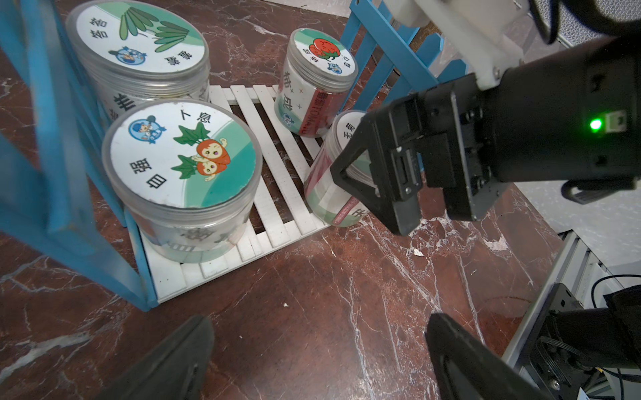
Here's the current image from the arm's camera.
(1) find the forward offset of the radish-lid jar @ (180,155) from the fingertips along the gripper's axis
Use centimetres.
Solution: 6.6 cm
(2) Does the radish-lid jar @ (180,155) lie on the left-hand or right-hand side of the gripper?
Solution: left
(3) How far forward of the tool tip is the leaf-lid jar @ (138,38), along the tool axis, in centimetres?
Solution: 13.1 cm
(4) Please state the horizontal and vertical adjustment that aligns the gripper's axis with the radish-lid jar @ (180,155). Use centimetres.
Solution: 8.1 cm to the left, 5.0 cm up
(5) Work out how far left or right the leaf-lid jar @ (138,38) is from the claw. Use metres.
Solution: 0.129 m to the left
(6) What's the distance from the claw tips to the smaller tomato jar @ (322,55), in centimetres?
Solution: 25.2 cm
